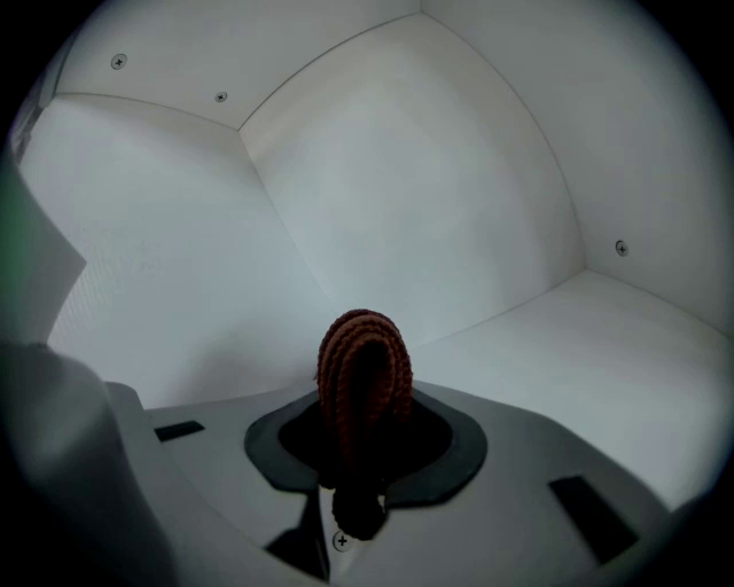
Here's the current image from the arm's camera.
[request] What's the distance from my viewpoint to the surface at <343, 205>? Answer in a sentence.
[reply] I'd estimate 17.1 cm.
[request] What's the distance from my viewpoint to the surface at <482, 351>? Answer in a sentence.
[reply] I'd estimate 14.9 cm.
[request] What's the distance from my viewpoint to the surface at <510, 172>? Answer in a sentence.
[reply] I'd estimate 11.9 cm.
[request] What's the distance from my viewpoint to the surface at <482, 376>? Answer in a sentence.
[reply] I'd estimate 12.5 cm.
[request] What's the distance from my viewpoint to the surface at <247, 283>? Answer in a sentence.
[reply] I'd estimate 13.1 cm.
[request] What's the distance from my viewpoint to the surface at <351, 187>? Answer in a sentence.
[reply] I'd estimate 16.3 cm.
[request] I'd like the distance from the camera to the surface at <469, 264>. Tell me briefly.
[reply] Roughly 15.9 cm from the viewpoint.
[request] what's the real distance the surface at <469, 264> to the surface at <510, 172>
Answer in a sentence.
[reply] It's about 10.3 cm.
